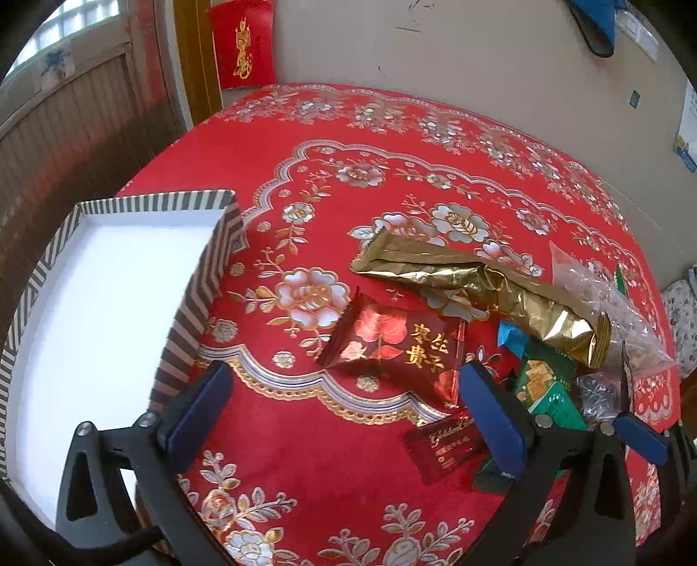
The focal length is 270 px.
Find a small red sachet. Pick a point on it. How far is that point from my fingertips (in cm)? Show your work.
Where the fingertips would meet: pixel (344, 357), depth ~ 13.1 cm
Small red sachet: pixel (414, 348), depth ~ 13.5 cm
Ahead = object depth - fingertip depth = 13.5 - 13.1 = 0.4 cm
Right of the fingertips ~ 3.7 cm
Down from the fingertips ~ -0.3 cm
Distance = sqrt(ahead**2 + right**2 + down**2) = sqrt(0.4**2 + 3.7**2 + (-0.3)**2) = 3.7 cm
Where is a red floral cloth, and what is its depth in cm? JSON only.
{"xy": [291, 480], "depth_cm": 11.1}
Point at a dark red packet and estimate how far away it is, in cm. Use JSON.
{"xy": [439, 446], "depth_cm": 12.1}
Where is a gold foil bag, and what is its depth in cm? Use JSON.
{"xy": [545, 311], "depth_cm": 11.8}
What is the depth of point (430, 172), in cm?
26.6
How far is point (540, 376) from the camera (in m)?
0.120
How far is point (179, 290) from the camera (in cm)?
16.5
